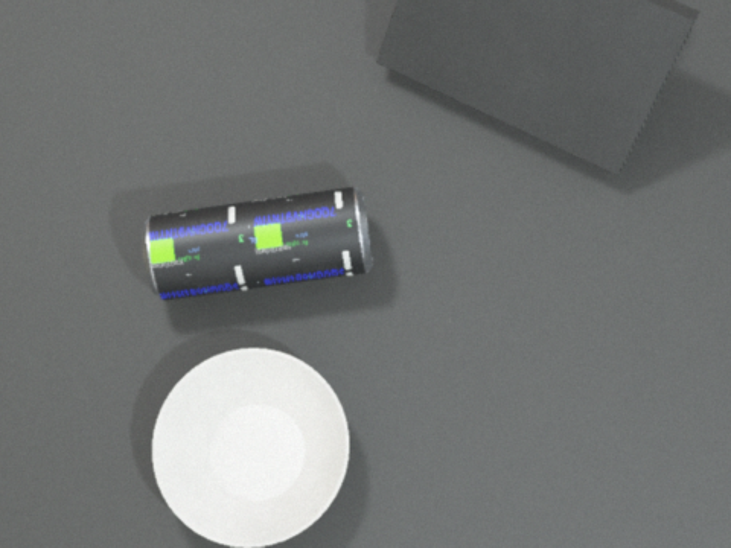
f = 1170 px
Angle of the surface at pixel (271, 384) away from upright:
44 deg
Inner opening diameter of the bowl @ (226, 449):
0.11 m
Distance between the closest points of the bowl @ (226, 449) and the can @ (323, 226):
0.04 m
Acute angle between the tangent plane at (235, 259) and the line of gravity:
55 deg
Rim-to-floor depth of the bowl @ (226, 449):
0.03 m
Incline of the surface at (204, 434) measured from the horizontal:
45 deg
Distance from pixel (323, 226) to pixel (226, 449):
0.15 m
